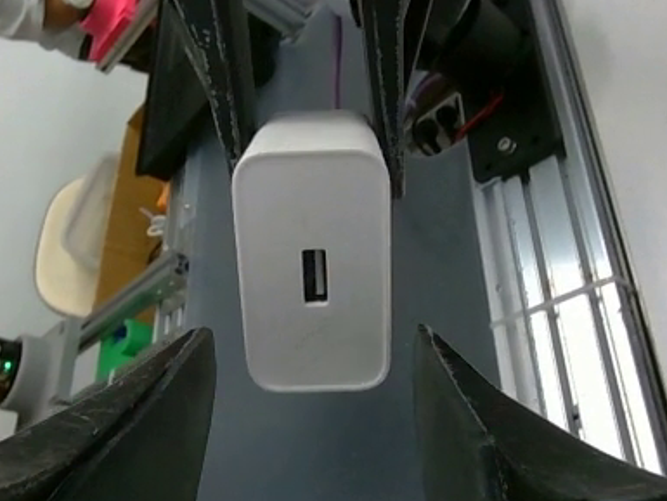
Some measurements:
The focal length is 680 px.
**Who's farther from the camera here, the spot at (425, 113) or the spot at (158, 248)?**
The spot at (158, 248)

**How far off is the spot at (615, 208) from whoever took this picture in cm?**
42.0 centimetres

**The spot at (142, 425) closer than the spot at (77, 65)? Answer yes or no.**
Yes

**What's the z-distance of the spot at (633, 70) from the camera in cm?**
44.4 centimetres

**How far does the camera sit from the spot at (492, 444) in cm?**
8.3 centimetres

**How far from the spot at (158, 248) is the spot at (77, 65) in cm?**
78.4 centimetres

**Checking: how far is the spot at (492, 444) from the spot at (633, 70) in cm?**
42.6 centimetres

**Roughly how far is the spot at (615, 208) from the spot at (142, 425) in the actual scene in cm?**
38.4 centimetres

